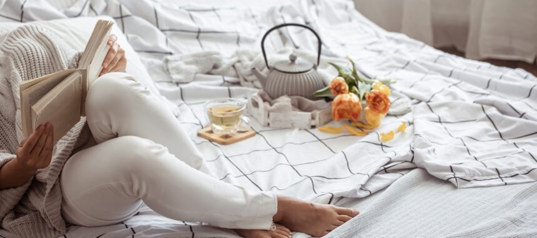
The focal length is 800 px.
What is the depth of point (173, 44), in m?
2.416
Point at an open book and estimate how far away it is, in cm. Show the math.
Position in the image: (64, 89)
Edges: (25, 136), (112, 22)
Apparent span = sqrt((112 - 25)^2 + (136 - 22)^2) = 143 px
Physical span: about 27.5 cm
Depth = focal length * physical span / apparent span = 800 * 27.5 / 143 = 153.8 cm
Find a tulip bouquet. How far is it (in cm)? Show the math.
Position in the image: (355, 99)
Edges: (330, 83), (383, 117)
Apparent span = sqrt((383 - 330)^2 + (117 - 83)^2) = 63 px
Physical span: about 16.3 cm
Depth = focal length * physical span / apparent span = 800 * 16.3 / 63 = 207.0 cm
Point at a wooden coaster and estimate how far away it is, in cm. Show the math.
Position in the image: (225, 137)
Edges: (198, 135), (254, 135)
Apparent span = 254 - 198 = 56 px
Physical span: about 14.2 cm
Depth = focal length * physical span / apparent span = 800 * 14.2 / 56 = 202.9 cm
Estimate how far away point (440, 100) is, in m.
2.177
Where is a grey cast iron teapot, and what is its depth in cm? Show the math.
Position in the image: (291, 72)
Edges: (251, 69), (322, 79)
Apparent span = sqrt((322 - 251)^2 + (79 - 69)^2) = 72 px
Physical span: about 19.0 cm
Depth = focal length * physical span / apparent span = 800 * 19.0 / 72 = 211.1 cm
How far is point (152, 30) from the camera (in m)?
2.385
